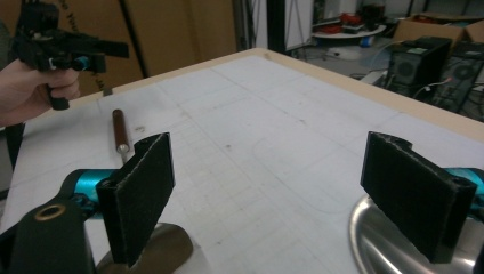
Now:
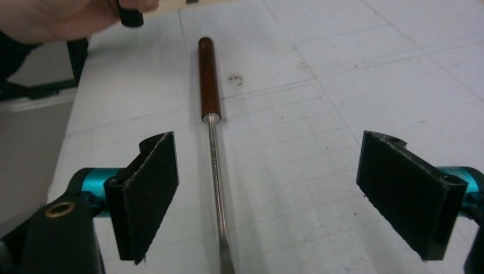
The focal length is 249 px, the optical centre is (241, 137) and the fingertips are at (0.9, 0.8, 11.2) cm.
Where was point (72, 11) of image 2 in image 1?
[16, 104]
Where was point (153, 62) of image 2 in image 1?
[79, 131]
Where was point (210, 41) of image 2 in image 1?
[120, 111]
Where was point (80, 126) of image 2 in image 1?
[24, 178]
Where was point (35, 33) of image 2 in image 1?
out of view
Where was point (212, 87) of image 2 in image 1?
[123, 133]
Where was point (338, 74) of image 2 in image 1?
[204, 113]
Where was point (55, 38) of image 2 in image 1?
[0, 124]
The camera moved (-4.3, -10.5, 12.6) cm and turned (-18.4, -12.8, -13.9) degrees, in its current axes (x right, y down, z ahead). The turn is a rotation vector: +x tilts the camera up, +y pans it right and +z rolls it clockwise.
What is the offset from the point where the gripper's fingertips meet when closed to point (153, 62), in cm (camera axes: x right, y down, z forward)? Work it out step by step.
Match in image 1: (79, 131)
Lens distortion: small
Without the rotation = (79, 131) rotated by (18.4, 12.8, 13.9) degrees = (155, 21)
Shift in y = 21 - 62 = -41 px
Pixels from centre = 21 - 137 = -116 px
Depth = (focal length * move down - pixels from centre * move ahead) / shift = (249 * (-10.5) - (-116) * 12.6) / (-41) = (-2614.5 - (-1461.6)) / (-41) = -1152.9 / (-41) = 28.1 cm
Right of the camera: about -9.9 cm
Down from the camera: about -8.6 cm
From the fingertips = (right, down, depth) - fingertips = (-9.9, -8.6, 28.1) - (0.9, 0.8, 11.2) = (-10.8, -9.4, 16.9) cm
Would the fingertips close on that exact spot? no
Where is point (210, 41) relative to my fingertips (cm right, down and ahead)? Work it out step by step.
Match in image 1: (120, 111)
Lens distortion: small
Without the rotation = (120, 111) rotated by (18.4, 12.8, 13.9) degrees = (194, 7)
Shift in y = 7 - 41 = -34 px
Pixels from centre = 7 - 137 = -130 px
Depth = (focal length * move down - pixels from centre * move ahead) / shift = (249 * (-10.5) - (-130) * 12.6) / (-34) = (-2614.5 - (-1638)) / (-34) = -976.5 / (-34) = 28.7 cm
Right of the camera = (x - centre x) * depth / focal length = (210 - 241) * 28.7 / 249 = -3.6 cm
Down from the camera = (y - centre y) * depth / focal length = (41 - 137) * 28.7 / 249 = -11.1 cm
From the fingertips = (right, down, depth) - fingertips = (-3.6, -11.1, 28.7) - (0.9, 0.8, 11.2) = (-4.5, -11.9, 17.5) cm
Would the fingertips close on that exact spot? no
